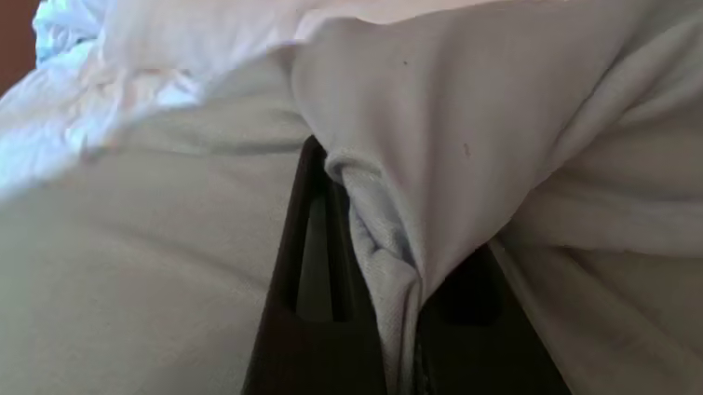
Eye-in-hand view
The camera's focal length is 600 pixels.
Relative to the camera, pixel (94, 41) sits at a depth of 1464 millimetres.
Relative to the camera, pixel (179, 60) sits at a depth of 1125 millimetres.
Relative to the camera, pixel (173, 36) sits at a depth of 1109 millimetres.
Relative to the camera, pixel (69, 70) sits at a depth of 1380 millimetres.
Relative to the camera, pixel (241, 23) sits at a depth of 1008 millimetres.
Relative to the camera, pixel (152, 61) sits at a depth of 1187 millimetres.
